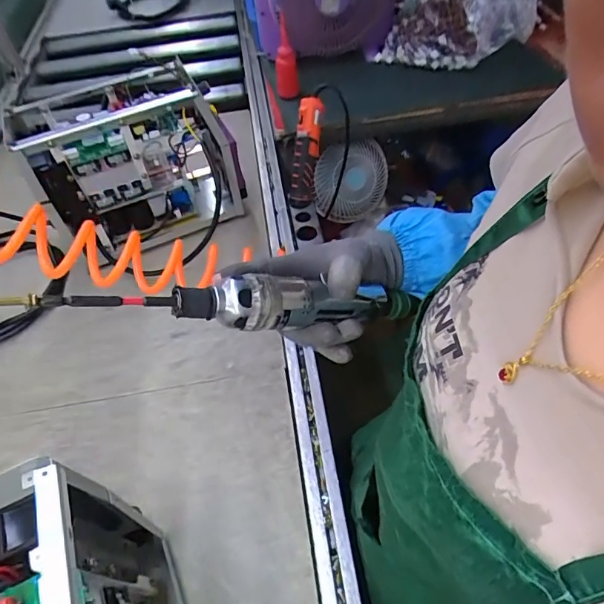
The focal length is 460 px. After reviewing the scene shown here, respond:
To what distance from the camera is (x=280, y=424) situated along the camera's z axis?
0.593 metres

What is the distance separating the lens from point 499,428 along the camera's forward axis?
0.240 meters

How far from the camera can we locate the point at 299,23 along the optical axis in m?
0.938

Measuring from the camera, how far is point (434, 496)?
0.267m

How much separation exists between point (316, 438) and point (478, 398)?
1.167ft

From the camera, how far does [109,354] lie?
0.687m

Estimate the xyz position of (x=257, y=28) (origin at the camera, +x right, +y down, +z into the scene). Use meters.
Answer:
(-0.103, -0.628, 1.058)

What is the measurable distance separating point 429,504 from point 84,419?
511mm

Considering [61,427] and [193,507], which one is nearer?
[193,507]

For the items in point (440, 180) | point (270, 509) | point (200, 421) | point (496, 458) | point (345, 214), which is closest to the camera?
point (496, 458)

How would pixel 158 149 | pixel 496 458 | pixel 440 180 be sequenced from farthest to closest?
1. pixel 440 180
2. pixel 158 149
3. pixel 496 458

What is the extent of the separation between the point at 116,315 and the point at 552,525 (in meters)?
0.662

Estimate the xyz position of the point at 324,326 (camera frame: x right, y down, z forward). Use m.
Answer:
(0.018, 0.019, 0.362)

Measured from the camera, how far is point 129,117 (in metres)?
0.642

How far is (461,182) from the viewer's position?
131.5cm

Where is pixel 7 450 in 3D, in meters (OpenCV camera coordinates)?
(-0.384, 0.194, 0.601)

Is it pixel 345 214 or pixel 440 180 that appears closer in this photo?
pixel 345 214

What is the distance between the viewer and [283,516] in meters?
0.527

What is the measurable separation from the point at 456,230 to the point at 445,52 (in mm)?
774

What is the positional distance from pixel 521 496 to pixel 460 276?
0.136 m

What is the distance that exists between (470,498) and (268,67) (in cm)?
104.7

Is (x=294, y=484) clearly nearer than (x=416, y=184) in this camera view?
Yes

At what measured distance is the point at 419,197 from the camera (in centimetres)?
130.6
